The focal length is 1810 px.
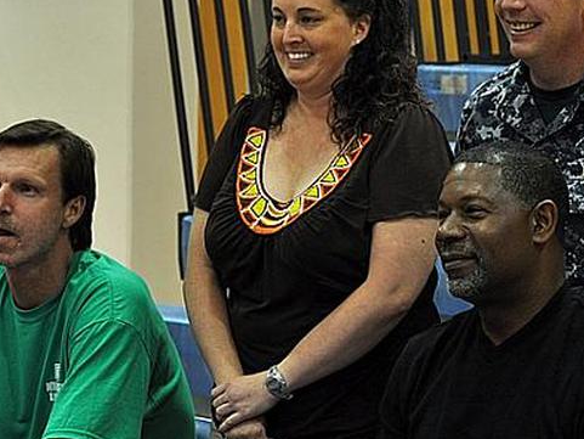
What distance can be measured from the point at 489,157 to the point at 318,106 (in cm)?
63

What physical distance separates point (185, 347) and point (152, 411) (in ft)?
8.07

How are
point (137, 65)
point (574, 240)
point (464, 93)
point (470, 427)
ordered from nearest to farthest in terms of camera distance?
point (470, 427) < point (574, 240) < point (464, 93) < point (137, 65)

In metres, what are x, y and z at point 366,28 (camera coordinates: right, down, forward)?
(0.12, -0.30, 2.88)

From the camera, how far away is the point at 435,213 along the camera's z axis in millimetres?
2825

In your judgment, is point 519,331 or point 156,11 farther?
point 156,11

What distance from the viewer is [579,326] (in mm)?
2235

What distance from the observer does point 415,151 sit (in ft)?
9.26

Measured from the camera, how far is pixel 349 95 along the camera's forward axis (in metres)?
2.88

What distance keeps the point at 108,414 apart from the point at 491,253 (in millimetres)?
681

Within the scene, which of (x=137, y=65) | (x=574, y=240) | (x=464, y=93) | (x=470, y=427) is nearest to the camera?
(x=470, y=427)

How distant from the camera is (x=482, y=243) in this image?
2.26 meters

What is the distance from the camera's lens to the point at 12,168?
2747 mm

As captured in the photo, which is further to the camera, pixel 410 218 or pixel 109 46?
pixel 109 46

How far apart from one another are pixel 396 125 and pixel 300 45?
0.64 feet

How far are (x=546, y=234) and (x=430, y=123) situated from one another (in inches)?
24.6

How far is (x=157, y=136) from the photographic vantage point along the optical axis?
7473 mm

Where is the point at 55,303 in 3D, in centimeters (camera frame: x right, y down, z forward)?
(-36, 13, 277)

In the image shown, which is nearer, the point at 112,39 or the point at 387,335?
the point at 387,335

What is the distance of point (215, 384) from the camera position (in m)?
2.92

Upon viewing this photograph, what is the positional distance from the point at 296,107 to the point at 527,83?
394 mm

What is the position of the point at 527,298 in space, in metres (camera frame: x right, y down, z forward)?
(0.29, 0.10, 2.27)

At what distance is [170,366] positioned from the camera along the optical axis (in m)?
2.83
